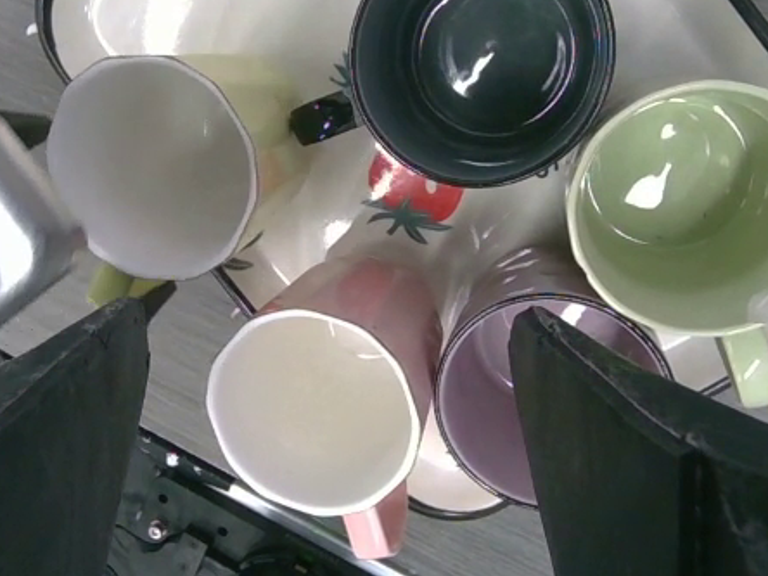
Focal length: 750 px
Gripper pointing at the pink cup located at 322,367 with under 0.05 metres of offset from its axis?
no

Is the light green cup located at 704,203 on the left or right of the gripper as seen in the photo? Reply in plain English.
With the gripper as reference, the light green cup located at 704,203 sits to the right.

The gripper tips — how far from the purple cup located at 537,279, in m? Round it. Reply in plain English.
Right now, the purple cup located at 537,279 is 0.16 metres from the gripper tips.

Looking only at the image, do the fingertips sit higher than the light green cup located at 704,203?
No.

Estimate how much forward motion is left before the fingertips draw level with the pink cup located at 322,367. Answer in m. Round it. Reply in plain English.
The approach-axis offset between the TCP and the pink cup located at 322,367 is 0.06 metres.

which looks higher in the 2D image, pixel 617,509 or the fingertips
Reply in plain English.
In the 2D image, the fingertips appear higher than pixel 617,509.

